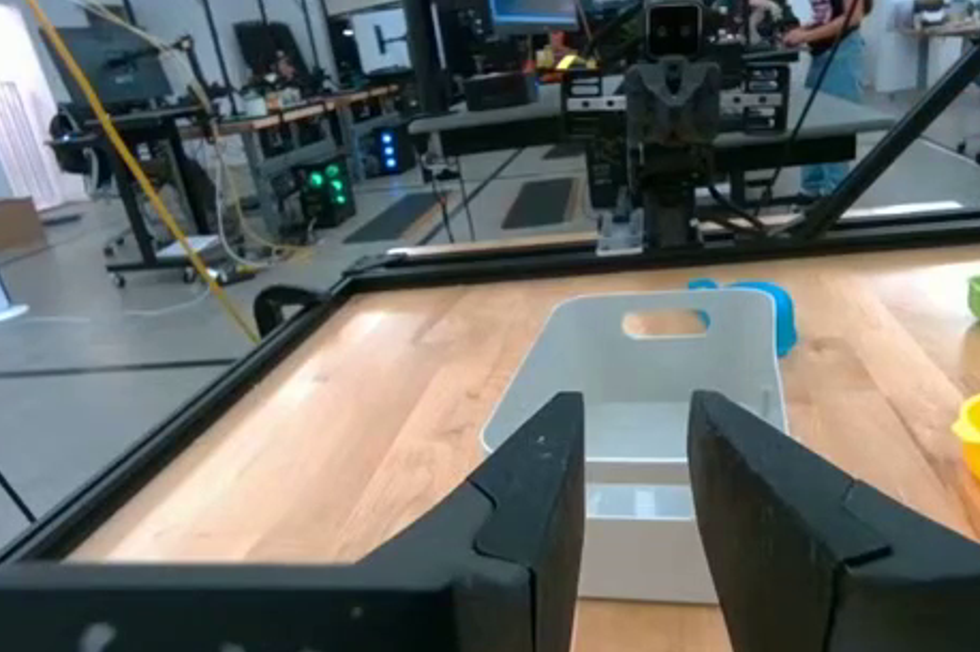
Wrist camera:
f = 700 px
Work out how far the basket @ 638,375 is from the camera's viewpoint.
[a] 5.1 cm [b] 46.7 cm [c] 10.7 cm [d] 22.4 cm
b
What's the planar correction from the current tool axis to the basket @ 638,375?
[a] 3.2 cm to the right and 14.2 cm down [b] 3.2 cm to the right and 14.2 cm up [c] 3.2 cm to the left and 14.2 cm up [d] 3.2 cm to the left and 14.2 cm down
a
